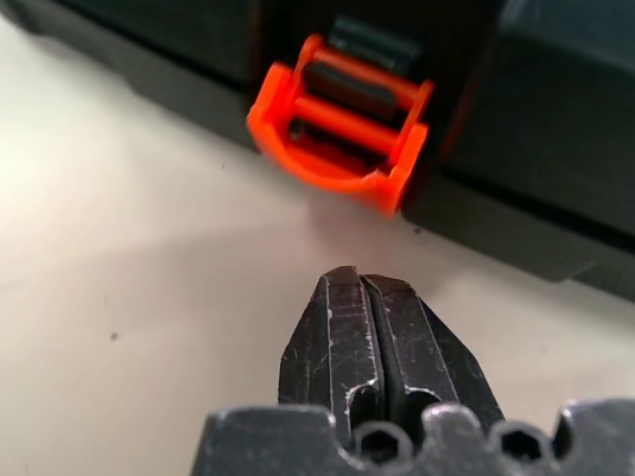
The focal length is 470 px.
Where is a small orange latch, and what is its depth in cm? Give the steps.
Pixel: (286, 102)
Opposite edges: (261, 88), (419, 152)
Size in pixels = sqrt((419 - 261)^2 + (152 - 88)^2) = 170 px
Real size: about 2.8 cm
Depth = focal length * real size / size in pixels = 470 * 2.8 / 170 = 7.7 cm
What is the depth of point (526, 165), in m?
0.08
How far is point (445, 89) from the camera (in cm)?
7.9
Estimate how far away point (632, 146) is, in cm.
6.7
